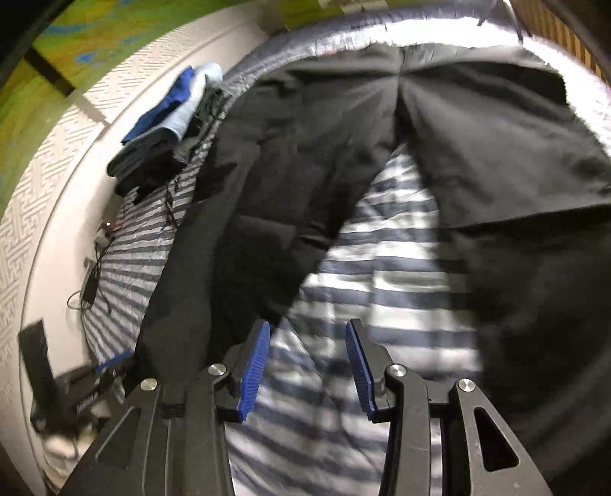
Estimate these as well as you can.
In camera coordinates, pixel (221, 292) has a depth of 18.1 cm.
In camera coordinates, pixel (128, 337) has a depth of 26.3 cm.
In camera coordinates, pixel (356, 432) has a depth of 10.4 cm.
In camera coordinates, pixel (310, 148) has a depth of 20.4 cm.
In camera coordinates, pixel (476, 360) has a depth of 9.1 cm.
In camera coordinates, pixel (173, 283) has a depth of 21.5 cm.
